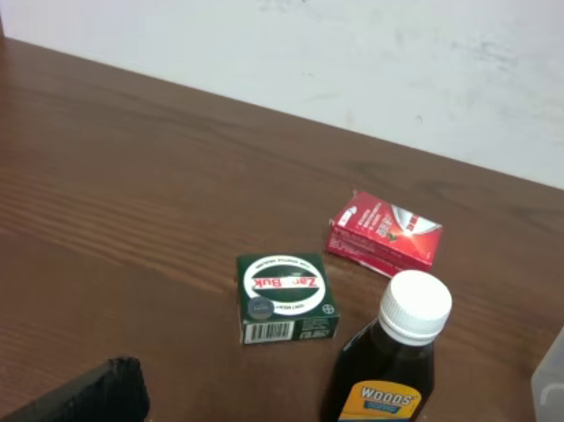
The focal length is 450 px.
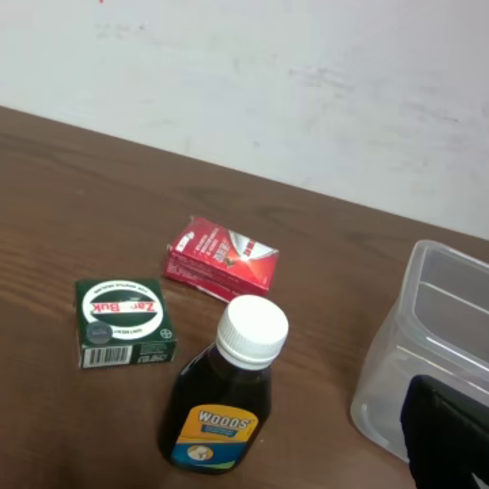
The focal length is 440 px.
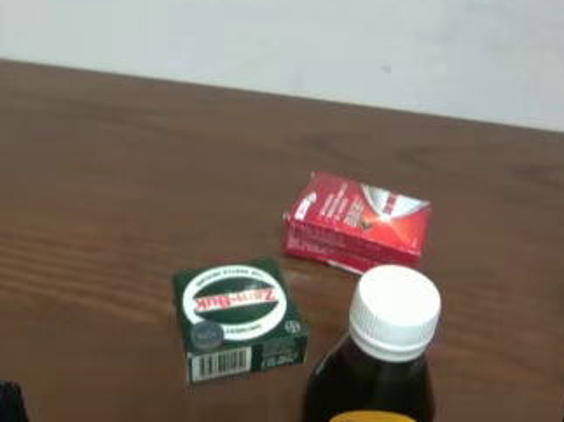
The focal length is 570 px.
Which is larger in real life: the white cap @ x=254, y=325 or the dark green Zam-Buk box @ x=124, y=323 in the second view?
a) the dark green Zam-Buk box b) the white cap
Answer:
a
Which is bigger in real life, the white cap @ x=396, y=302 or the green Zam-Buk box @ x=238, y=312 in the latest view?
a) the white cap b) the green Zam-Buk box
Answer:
b
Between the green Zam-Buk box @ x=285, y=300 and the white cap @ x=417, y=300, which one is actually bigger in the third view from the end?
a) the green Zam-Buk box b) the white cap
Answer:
a
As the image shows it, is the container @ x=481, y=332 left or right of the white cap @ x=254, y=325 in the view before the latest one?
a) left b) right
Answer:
b
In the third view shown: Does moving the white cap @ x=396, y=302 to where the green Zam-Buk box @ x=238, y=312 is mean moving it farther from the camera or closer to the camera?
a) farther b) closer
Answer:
a
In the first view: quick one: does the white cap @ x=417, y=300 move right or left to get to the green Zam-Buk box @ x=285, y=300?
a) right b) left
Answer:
b
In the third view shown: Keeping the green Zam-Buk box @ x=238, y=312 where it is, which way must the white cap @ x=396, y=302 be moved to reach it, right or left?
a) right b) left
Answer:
b
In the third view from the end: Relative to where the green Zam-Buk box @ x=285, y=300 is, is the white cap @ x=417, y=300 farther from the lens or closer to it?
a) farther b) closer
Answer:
b
